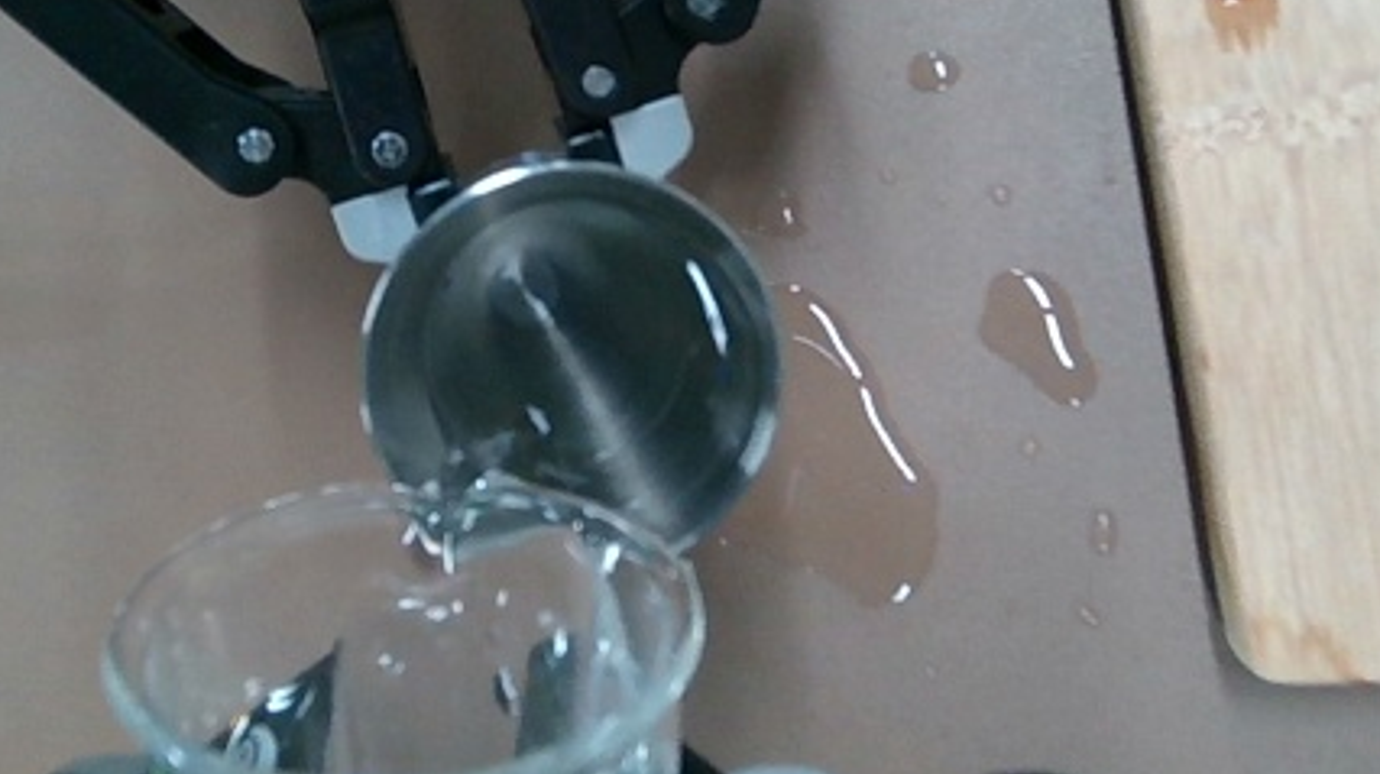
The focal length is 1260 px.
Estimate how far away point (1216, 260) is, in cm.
21.7
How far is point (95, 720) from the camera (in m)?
0.30
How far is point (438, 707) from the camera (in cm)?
13.8
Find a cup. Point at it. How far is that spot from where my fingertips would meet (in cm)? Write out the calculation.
Where the fingertips would meet: pixel (466, 699), depth ≈ 16.4 cm
Cup: pixel (400, 697), depth ≈ 14.0 cm
Forward = object depth - fingertip depth = 14.0 - 16.4 = -2.4 cm
Right of the fingertips ≈ -0.6 cm
Down from the fingertips ≈ -0.9 cm
Total distance = sqrt(forward^2 + right^2 + down^2) = sqrt((-2.4)^2 + (-0.6)^2 + (-0.9)^2) = 2.6 cm
